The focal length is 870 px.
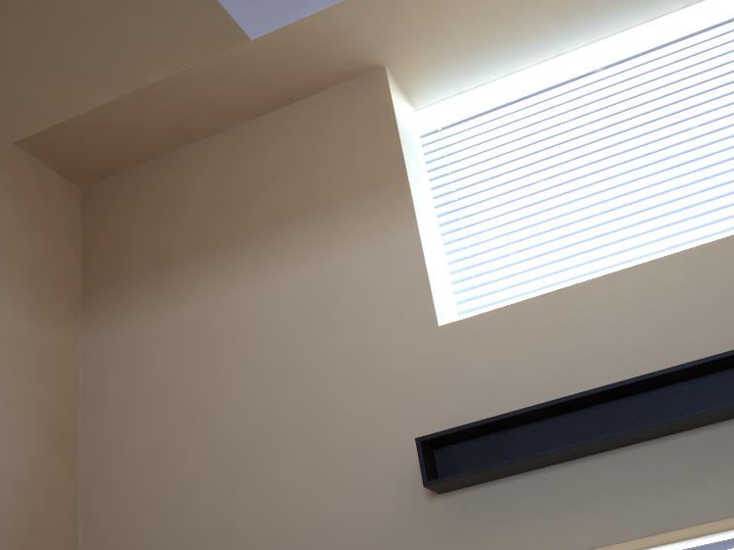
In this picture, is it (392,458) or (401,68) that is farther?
(401,68)

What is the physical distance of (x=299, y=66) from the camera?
478cm

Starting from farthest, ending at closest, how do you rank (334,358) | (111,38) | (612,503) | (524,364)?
(334,358), (524,364), (612,503), (111,38)

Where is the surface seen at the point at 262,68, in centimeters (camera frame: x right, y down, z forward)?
(-57, -113, 475)

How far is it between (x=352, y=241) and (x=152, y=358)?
128 centimetres

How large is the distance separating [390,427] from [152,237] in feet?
6.40

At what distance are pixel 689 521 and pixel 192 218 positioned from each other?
122 inches

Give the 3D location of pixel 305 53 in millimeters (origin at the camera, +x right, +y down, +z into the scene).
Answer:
(-330, -1196, 4698)

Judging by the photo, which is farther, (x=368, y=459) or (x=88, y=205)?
(x=88, y=205)

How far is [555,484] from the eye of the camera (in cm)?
365

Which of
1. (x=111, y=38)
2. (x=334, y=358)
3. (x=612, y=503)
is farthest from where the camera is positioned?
(x=334, y=358)

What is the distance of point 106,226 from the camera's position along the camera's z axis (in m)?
5.29

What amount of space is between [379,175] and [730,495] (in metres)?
2.31

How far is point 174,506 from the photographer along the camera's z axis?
4.36 metres

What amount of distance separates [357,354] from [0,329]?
5.98 ft

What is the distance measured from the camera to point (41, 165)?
205 inches

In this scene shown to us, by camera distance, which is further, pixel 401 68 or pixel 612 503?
pixel 401 68

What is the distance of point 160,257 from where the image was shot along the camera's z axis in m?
5.02

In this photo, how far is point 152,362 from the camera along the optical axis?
4.76 m

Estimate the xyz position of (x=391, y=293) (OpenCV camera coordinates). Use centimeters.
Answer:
(12, 9, 432)

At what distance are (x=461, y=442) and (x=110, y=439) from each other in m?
1.97

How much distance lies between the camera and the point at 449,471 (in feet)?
12.6

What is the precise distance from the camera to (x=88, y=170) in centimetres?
534
